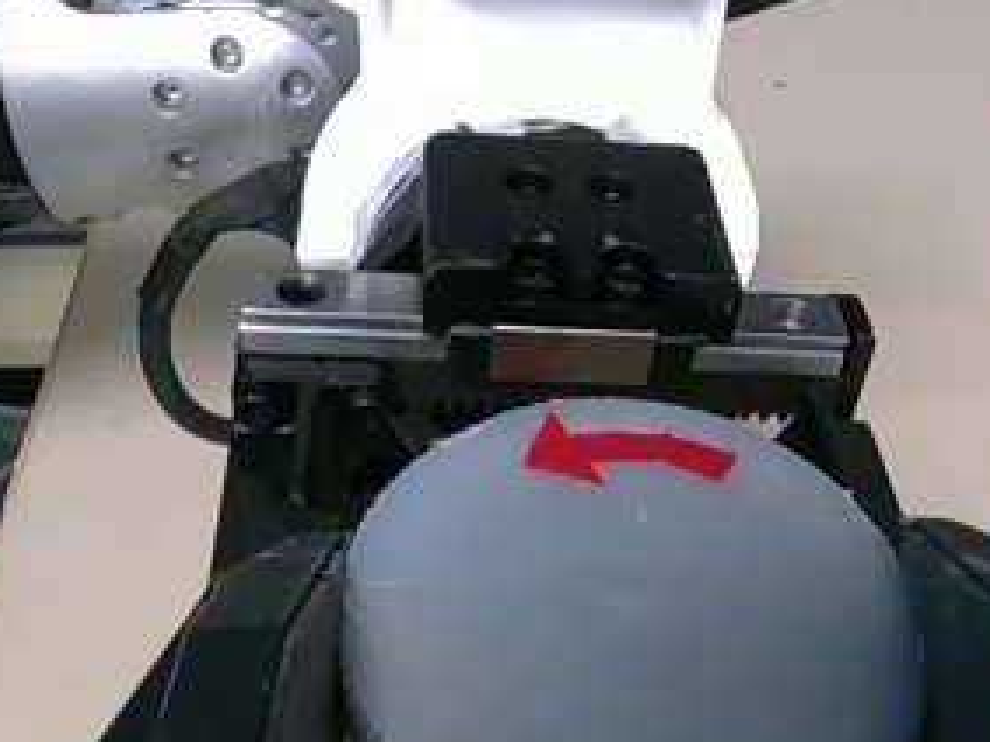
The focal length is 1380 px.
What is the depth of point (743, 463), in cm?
12.9
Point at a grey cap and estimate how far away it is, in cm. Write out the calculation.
Position in the image: (631, 659)
Edges: (344, 665), (918, 665)
Size in pixels = 918 − 344 = 574 px
Real size ≈ 4.9 cm
Depth = focal length × real size ÷ size in pixels = 1380 × 4.9 ÷ 574 = 11.8 cm
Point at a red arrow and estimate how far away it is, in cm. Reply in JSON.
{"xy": [571, 456], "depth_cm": 12.8}
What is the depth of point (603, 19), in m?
0.196
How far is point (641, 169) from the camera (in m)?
0.181
